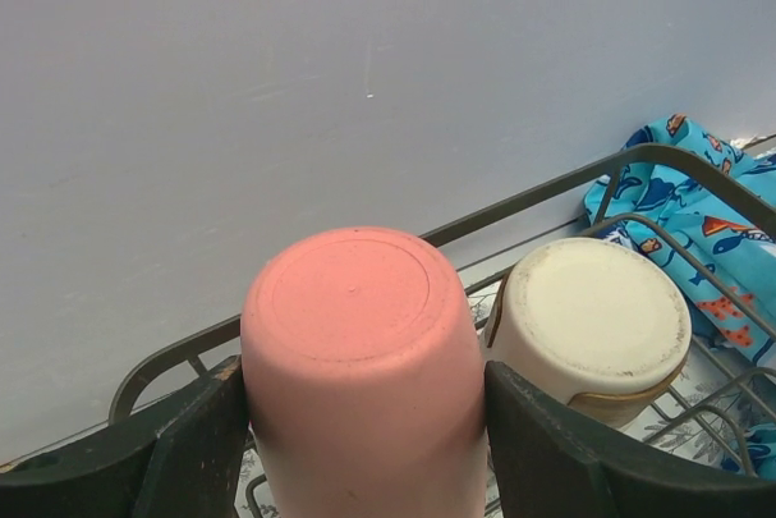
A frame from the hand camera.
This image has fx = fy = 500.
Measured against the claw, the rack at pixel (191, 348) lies left.
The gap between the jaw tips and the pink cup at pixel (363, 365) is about 49 mm.
